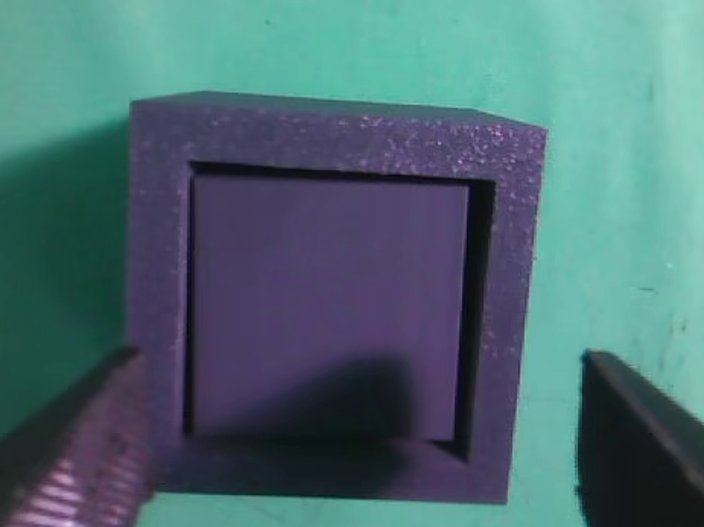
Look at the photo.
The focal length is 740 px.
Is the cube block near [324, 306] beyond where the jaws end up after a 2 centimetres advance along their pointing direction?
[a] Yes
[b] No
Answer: a
